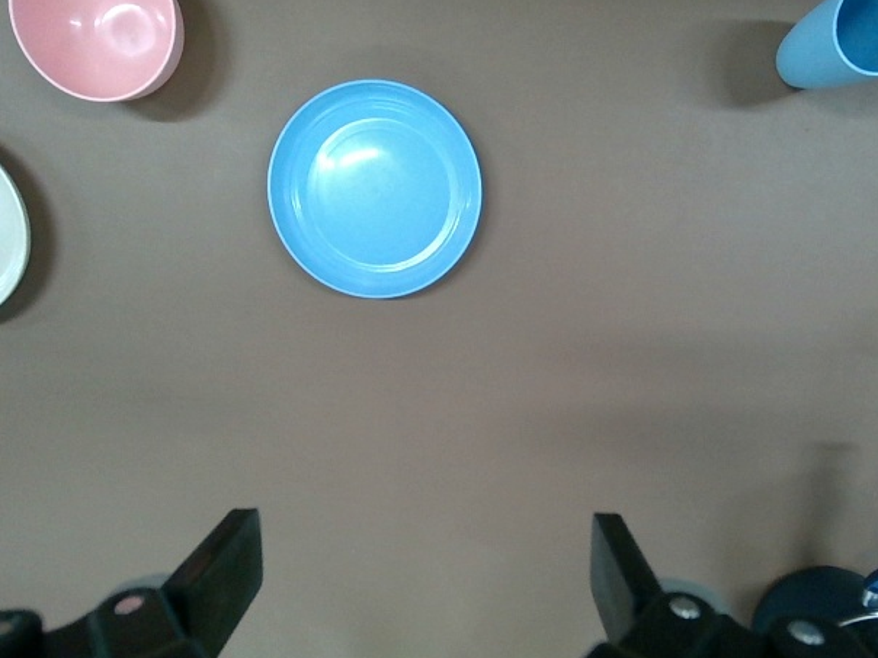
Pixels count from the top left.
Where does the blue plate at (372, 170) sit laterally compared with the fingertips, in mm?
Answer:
left by 76
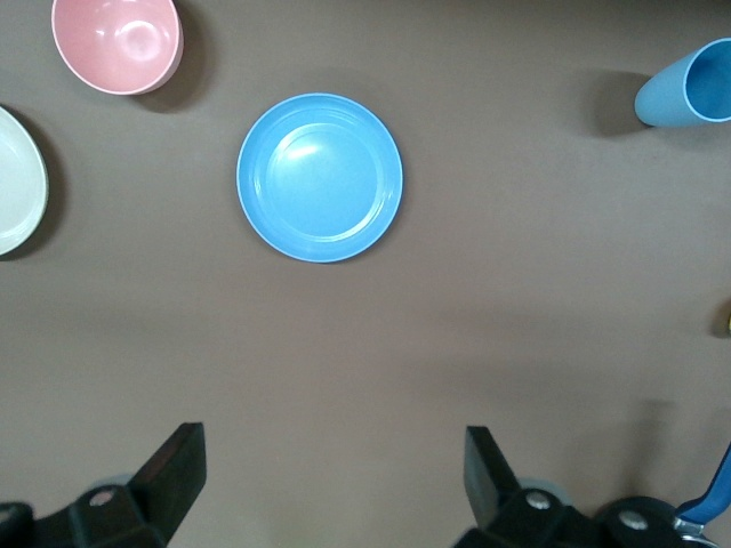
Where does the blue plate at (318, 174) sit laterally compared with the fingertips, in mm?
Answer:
left by 47
